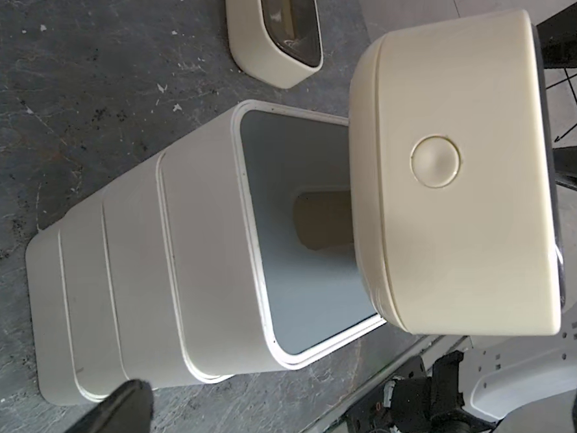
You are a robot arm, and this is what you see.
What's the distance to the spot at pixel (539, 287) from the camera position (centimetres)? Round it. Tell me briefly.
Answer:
The spot at pixel (539, 287) is at a depth of 13 cm.
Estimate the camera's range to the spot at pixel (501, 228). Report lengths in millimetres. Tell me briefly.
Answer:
The distance between the lens and the spot at pixel (501, 228) is 132 mm.
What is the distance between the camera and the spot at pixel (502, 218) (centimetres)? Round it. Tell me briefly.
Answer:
Relative to the camera, the spot at pixel (502, 218) sits at a depth of 13 cm.
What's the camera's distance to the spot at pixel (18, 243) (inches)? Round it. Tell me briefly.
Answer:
The estimated depth of the spot at pixel (18, 243) from the camera is 14 in.
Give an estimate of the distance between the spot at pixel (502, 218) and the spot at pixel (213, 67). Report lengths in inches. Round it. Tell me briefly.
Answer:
Straight-line distance, the spot at pixel (502, 218) to the spot at pixel (213, 67): 18 in.
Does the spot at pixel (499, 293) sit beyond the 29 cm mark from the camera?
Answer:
Nope.
